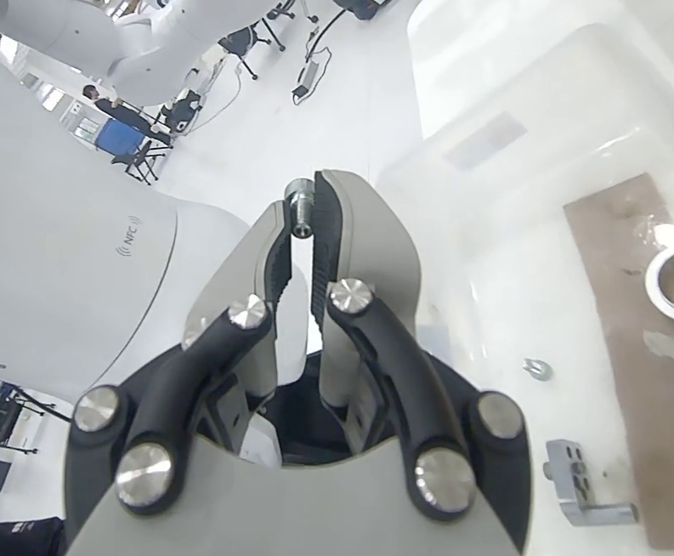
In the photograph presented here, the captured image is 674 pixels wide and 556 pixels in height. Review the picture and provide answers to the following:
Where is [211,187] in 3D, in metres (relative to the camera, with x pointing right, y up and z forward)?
(-0.958, 0.704, 3.094)

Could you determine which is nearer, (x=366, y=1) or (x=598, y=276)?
(x=598, y=276)

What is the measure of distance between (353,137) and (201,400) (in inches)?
81.23

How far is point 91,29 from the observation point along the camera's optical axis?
0.425 m

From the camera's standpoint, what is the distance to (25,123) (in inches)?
10.78

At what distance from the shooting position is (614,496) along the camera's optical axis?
0.256 metres

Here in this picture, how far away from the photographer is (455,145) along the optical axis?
0.329m

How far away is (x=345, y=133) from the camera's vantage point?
2072 millimetres

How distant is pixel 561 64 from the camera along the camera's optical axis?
26.6 cm

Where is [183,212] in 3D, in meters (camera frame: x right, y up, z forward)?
(-0.150, 0.063, 0.392)

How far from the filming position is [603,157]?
0.317 meters

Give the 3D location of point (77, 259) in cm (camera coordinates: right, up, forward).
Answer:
(-20.0, 1.1, 29.8)

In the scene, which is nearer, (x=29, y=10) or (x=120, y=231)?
(x=120, y=231)

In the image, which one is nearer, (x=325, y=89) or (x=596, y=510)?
(x=596, y=510)

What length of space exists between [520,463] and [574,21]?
1.475ft

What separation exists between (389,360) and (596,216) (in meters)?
0.296

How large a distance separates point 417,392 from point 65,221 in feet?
1.035

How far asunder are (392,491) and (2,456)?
5673 millimetres

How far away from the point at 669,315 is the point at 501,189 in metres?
0.162

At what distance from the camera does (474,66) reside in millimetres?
444

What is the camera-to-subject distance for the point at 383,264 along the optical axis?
10.3 centimetres

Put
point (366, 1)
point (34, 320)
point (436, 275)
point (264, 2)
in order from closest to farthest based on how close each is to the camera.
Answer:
1. point (34, 320)
2. point (436, 275)
3. point (264, 2)
4. point (366, 1)

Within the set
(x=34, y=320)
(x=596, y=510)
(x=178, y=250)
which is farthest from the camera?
(x=178, y=250)
